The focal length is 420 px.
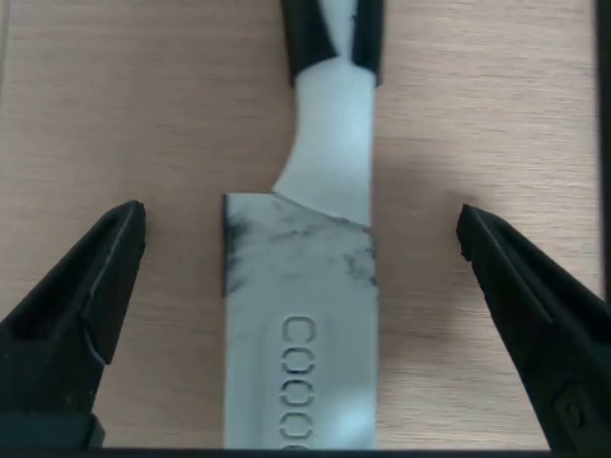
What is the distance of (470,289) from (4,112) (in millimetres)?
174

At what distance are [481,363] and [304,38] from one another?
0.393 ft

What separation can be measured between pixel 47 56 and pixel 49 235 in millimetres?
65

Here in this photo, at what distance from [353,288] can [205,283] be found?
5.5 centimetres

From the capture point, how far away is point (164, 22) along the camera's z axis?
0.482 feet

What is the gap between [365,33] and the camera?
0.428 feet

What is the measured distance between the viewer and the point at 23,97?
0.467 feet

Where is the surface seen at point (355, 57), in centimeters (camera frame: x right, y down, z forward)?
(1.5, -5.3, 13.0)

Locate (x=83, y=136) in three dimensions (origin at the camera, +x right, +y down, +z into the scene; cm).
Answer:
(-7.9, -3.3, 14.3)

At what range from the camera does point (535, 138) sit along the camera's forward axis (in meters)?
0.151

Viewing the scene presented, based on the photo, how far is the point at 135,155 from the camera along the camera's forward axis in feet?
0.474

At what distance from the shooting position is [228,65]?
0.148 metres

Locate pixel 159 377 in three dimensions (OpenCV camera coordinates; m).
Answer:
(-0.050, 0.051, 0.139)

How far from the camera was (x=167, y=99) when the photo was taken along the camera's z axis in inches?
5.75

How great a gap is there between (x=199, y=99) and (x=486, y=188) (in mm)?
106

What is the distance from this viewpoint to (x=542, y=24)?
0.154 meters

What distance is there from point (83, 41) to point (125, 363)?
0.379 feet

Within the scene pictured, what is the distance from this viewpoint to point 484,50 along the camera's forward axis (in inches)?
6.00
